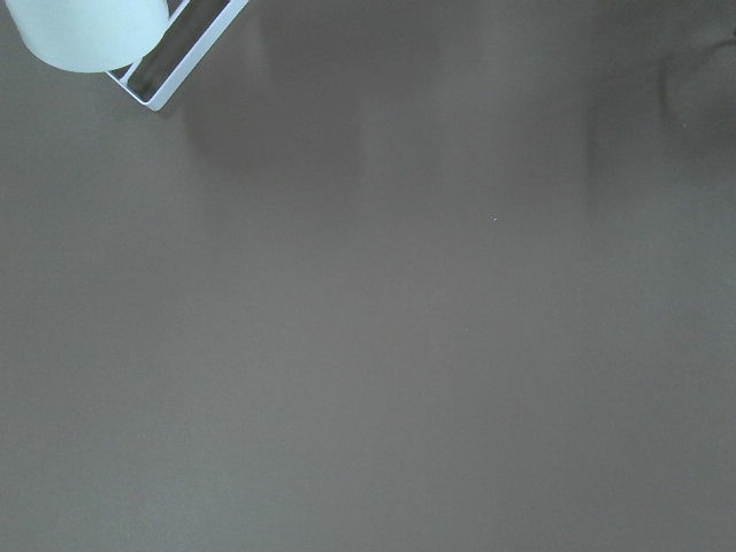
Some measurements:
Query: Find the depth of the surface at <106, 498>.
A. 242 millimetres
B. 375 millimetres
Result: B
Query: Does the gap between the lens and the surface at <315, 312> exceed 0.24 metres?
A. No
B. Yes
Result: B
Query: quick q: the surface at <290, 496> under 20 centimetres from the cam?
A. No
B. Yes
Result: A
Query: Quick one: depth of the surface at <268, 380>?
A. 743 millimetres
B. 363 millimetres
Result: B
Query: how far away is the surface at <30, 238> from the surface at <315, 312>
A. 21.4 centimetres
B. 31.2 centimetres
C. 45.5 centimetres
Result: A
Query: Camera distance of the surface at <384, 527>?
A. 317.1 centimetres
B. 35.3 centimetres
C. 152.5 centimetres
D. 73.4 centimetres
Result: B
